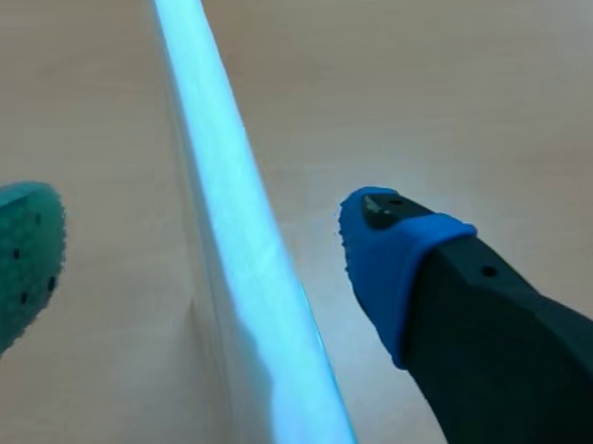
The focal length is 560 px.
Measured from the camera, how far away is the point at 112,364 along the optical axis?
19.5cm

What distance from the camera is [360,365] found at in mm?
200

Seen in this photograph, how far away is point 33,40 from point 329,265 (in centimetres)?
21.5

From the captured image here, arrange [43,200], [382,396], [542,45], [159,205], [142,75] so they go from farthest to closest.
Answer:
1. [542,45]
2. [142,75]
3. [159,205]
4. [382,396]
5. [43,200]

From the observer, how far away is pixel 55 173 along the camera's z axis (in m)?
0.24

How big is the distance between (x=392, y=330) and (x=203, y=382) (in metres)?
0.10

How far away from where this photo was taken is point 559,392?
0.249 feet

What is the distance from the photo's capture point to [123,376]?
7.60 inches

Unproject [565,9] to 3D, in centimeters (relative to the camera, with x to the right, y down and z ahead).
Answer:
(16.0, -12.7, 33.4)

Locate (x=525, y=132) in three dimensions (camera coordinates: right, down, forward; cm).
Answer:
(11.0, -4.4, 27.2)

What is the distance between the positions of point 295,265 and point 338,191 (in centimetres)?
4.2

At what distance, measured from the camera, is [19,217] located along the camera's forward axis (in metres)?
0.11

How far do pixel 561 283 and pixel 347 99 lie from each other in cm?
12.8

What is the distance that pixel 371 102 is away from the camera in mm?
279

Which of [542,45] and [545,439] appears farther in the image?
[542,45]

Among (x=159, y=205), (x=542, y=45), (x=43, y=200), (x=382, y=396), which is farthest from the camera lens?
(x=542, y=45)

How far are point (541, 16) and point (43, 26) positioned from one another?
292 mm

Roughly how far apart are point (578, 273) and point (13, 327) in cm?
20.5

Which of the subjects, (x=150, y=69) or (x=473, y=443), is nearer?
(x=473, y=443)

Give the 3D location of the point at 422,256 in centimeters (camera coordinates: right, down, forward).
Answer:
(2.2, 0.6, 10.2)

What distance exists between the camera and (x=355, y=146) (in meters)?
0.26

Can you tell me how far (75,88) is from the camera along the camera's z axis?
0.28 meters

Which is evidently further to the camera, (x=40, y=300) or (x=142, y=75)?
(x=142, y=75)
